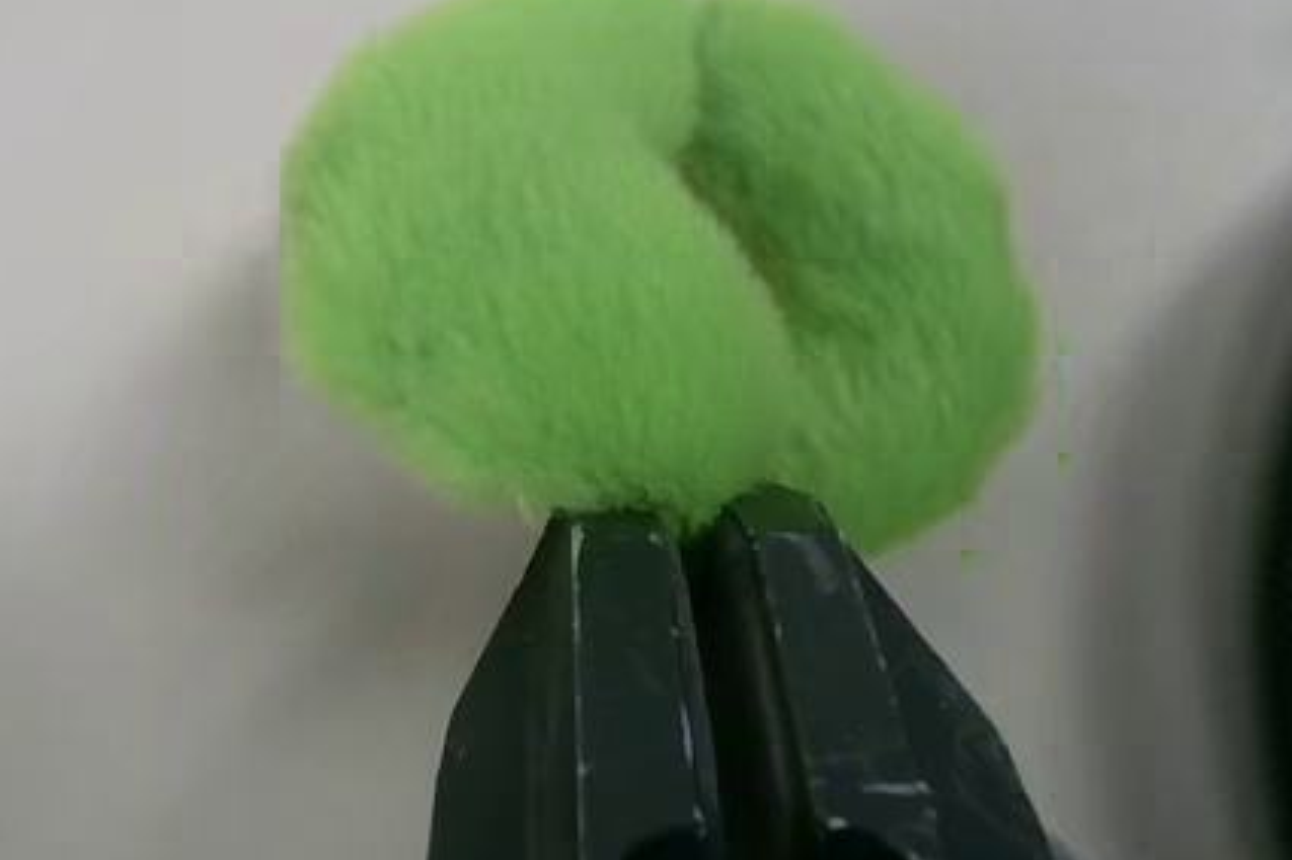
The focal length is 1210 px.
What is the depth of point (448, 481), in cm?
9.3
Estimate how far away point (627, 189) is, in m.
0.093
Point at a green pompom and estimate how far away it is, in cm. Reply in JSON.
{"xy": [636, 244], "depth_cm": 9.1}
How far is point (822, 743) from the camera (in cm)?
6.5
